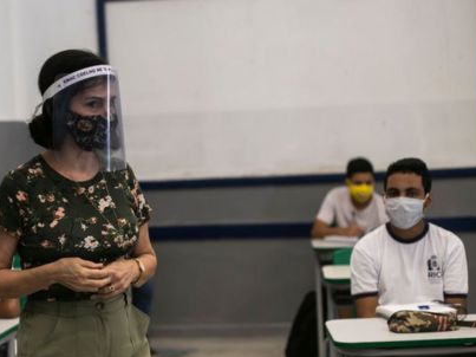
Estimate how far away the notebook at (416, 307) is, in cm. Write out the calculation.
Edges: (376, 312), (453, 307)
Physical size ~ 28.1 cm
Size in pixels = sqrt((453 - 376)**2 + (312 - 307)**2) = 77 px
Focal length ~ 940 px
Distance = focal length * physical size / size in pixels = 940 * 28.1 / 77 = 343.0 cm
